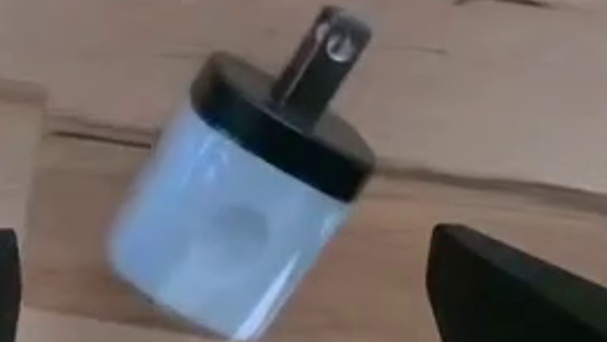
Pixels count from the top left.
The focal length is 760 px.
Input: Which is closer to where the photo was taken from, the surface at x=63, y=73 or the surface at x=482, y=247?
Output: the surface at x=482, y=247
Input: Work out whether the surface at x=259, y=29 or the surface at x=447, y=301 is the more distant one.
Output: the surface at x=259, y=29
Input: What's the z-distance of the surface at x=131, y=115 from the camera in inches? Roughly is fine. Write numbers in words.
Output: five inches
